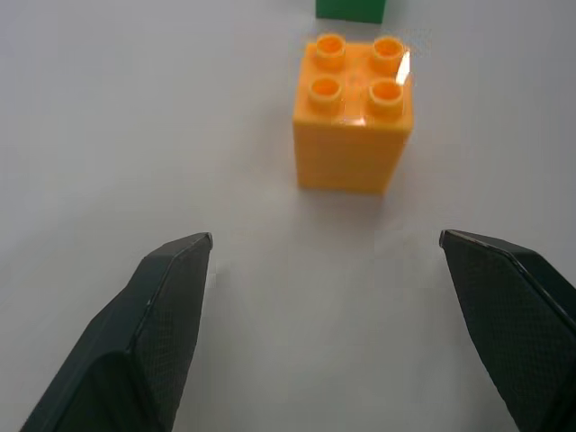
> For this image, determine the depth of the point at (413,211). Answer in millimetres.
115mm
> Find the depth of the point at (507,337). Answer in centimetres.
7.0cm
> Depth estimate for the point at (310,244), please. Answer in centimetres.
11.3cm
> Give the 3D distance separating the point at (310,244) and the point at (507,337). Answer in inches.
2.3in
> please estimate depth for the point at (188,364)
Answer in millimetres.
78mm
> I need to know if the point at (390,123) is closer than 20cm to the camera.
yep
